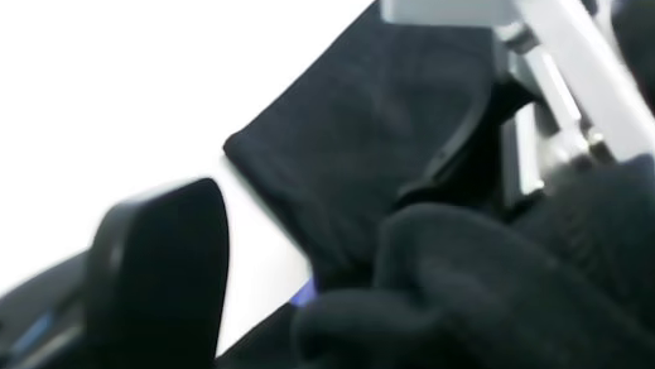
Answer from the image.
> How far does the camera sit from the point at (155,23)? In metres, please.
Estimated at 0.27 metres.
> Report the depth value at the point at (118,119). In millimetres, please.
The depth is 257 millimetres.
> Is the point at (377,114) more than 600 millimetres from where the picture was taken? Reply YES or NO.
NO.
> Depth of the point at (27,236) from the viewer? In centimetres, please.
Estimated at 24 centimetres.
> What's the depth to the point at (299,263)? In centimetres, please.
Around 23 centimetres.
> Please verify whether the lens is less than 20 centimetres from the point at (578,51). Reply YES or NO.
YES.
